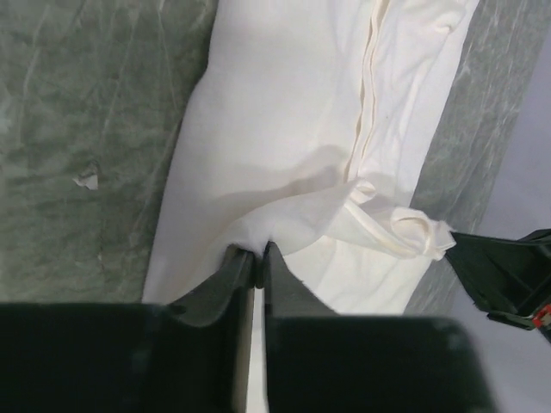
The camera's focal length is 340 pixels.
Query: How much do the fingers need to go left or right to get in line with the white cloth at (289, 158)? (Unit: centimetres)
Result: 1.4 centimetres right
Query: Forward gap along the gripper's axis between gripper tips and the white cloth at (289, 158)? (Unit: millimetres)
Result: 69 millimetres
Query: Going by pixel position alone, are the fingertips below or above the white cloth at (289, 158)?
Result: below
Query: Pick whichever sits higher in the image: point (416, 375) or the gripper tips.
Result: the gripper tips
